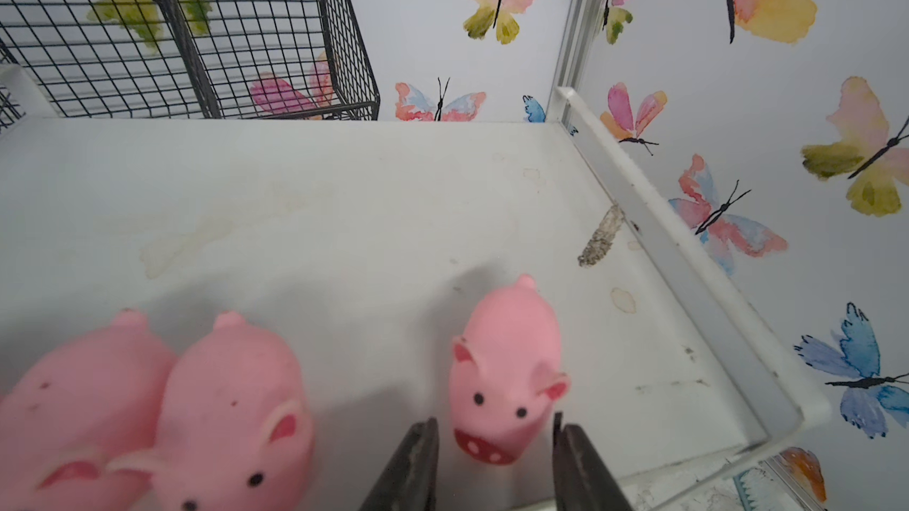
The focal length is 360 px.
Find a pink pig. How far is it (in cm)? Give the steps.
Position in the image: (228, 460)
Endpoints: (165, 396), (305, 489)
Size in the image = √((305 − 165)² + (489 − 396)²) = 168 px
Actual size ≈ 3.6 cm
Depth = focal length × actual size ÷ size in the image = 360 × 3.6 ÷ 168 = 7.7 cm
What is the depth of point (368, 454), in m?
0.097
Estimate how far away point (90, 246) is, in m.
0.128
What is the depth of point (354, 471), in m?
0.093
